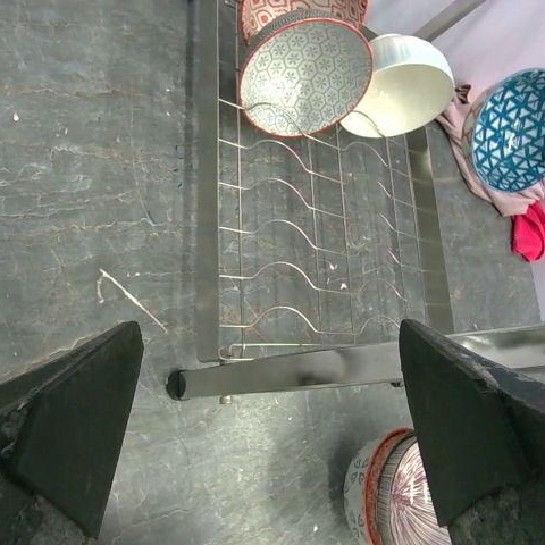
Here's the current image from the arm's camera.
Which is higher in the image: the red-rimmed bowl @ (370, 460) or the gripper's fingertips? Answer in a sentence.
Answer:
In the image, the gripper's fingertips appear higher than the red-rimmed bowl @ (370, 460).
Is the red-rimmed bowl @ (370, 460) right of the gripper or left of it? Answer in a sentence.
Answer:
To center on the red-rimmed bowl @ (370, 460), the arm must translate right.
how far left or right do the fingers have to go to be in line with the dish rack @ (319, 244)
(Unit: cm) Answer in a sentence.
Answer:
Seen from the wrist camera, the dish rack @ (319, 244) is offset from the fingertips by 5 centimetres to the right.
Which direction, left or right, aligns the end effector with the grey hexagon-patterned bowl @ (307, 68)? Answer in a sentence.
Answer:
To bring the tool in line with the grey hexagon-patterned bowl @ (307, 68), nudge it right.
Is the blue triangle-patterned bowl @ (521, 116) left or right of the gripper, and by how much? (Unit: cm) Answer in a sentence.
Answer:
To line the gripper up with the blue triangle-patterned bowl @ (521, 116), it needs to move 25 centimetres to the right.
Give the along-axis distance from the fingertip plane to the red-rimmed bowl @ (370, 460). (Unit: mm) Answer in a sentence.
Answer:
In the gripper's forward direction, the gap from the tips to the red-rimmed bowl @ (370, 460) measures 32 millimetres.
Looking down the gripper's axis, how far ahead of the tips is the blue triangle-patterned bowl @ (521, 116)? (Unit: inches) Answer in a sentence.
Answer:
The forward offset of the blue triangle-patterned bowl @ (521, 116) from the gripper's fingertips along the approach axis is 12 inches.
